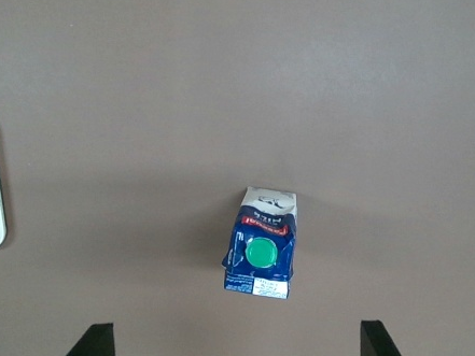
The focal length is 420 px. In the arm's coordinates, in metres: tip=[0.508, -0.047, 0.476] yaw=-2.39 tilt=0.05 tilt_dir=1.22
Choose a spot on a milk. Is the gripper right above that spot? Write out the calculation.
Milk: at (263, 256)
Where the gripper would land: (269, 172)
Error right in the picture ≈ -0.002 m
Error up in the picture ≈ -0.064 m
Picture right, in the arm's axes = (cos(yaw), sin(yaw)) = (cos(-2.39), sin(-2.39)) = (-0.731, -0.683)
Picture up, in the arm's axes = (-sin(yaw), cos(yaw)) = (0.683, -0.731)
Move = error right × picture right + error up × picture up = -0.002 × (-0.731, -0.683) + (-0.064) × (0.683, -0.731) = (-0.042, 0.048) m
New position = tip + move = (0.508, -0.047) + (-0.042, 0.048) = (0.466, 0.001) m
Distance to move = √((-0.042)² + 0.048²) = 0.064 m
Lined up (within 0.02 m)? 0.064 ≥ 0.02, so no
